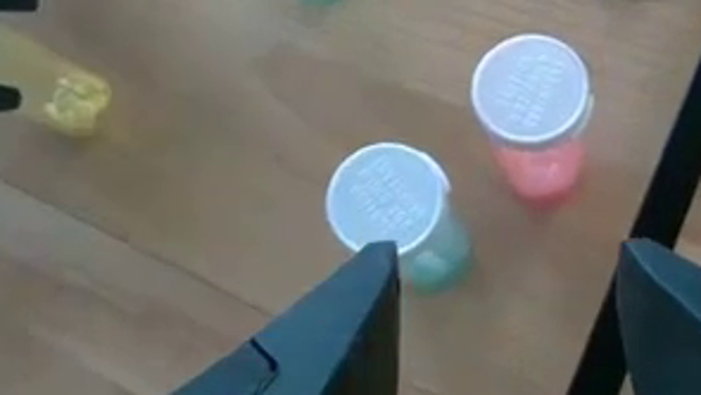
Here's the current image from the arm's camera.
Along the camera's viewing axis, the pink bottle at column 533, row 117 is 169mm out.
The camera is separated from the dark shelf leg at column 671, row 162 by 184mm.
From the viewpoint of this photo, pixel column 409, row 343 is 222mm away.
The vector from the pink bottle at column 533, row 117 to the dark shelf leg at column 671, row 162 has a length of 43mm.
